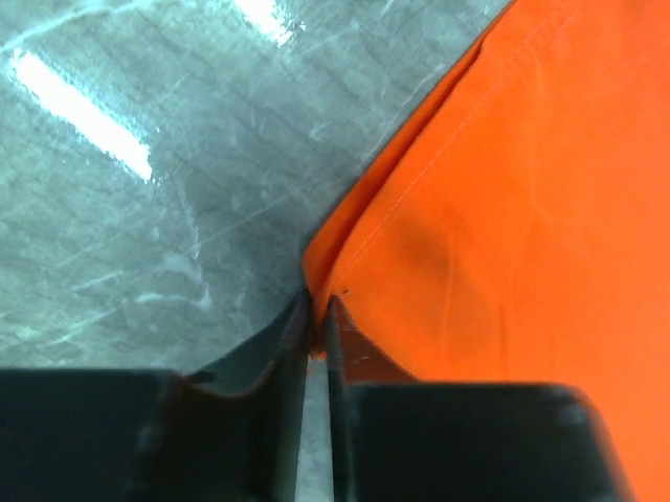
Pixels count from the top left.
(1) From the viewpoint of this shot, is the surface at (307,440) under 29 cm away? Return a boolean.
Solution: True
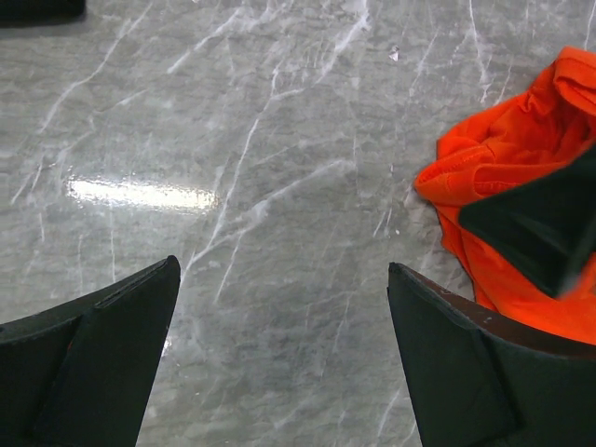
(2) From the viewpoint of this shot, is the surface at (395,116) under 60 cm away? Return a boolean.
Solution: True
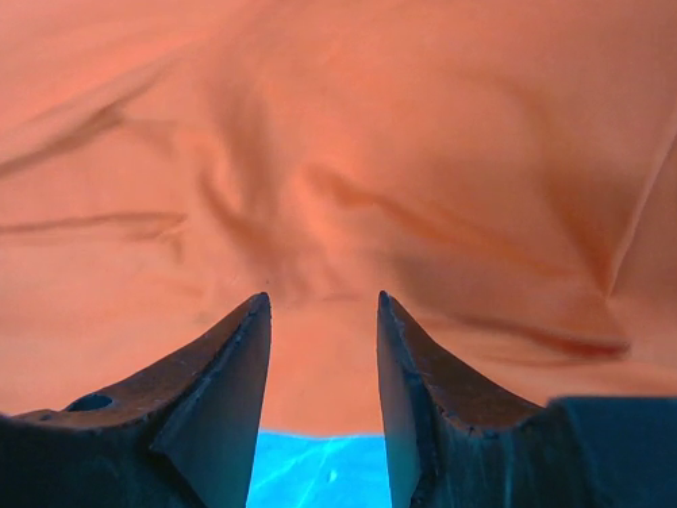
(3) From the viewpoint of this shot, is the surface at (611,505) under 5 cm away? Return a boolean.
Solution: True
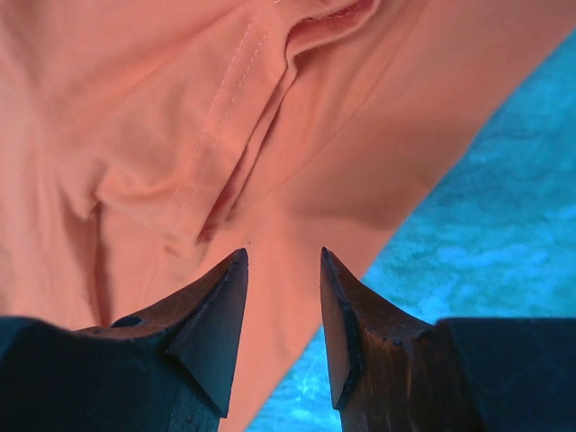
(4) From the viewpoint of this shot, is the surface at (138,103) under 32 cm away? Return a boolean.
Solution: True
